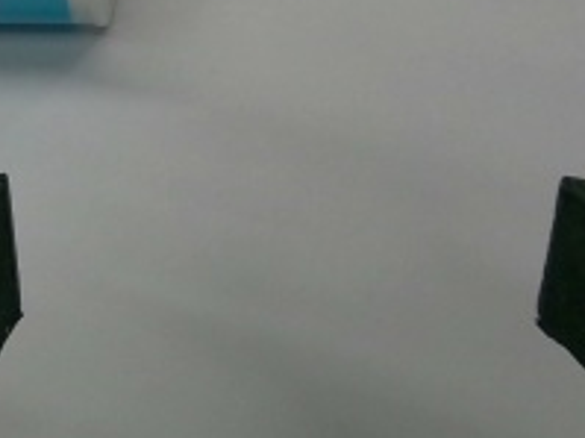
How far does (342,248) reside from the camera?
0.165 meters

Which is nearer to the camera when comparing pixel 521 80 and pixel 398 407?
pixel 398 407

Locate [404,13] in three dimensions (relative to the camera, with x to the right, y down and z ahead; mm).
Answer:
(38, -71, 219)

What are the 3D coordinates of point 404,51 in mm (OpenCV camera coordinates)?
(36, -54, 208)

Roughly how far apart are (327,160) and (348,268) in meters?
0.034

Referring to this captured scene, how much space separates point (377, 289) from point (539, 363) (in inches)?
1.55

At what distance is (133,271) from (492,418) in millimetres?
86

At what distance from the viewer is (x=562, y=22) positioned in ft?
0.745

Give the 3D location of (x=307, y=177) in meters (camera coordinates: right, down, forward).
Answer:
(0.004, -0.011, 0.175)

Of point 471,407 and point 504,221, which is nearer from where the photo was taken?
point 471,407

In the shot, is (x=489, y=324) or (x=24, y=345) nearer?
(x=24, y=345)

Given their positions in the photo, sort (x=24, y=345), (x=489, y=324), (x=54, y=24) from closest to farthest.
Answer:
(x=24, y=345), (x=489, y=324), (x=54, y=24)

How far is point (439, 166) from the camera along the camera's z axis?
7.25 inches

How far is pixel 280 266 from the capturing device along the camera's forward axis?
15.9cm

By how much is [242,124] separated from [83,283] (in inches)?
2.52

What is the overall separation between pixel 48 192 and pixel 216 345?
0.059 m

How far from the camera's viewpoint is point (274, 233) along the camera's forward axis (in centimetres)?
16.4

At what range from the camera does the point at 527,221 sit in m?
0.178

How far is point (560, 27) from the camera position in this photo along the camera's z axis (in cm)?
22.6

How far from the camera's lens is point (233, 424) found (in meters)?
0.138

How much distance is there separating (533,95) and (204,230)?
0.374ft

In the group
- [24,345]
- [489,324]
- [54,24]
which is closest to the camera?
[24,345]

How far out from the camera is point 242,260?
15.9 centimetres
